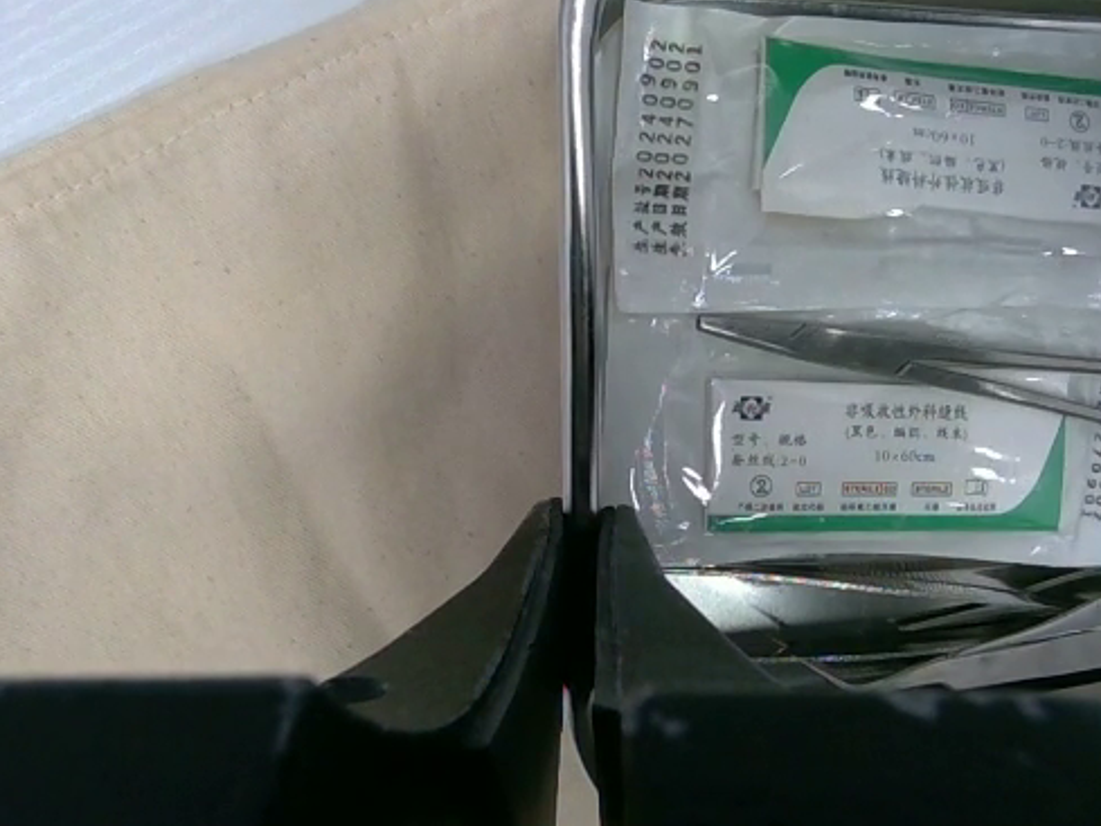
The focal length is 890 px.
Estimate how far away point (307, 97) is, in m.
0.160
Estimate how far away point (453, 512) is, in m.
0.174
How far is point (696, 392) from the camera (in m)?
0.175
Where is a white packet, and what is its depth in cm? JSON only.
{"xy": [719, 230], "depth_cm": 16.8}
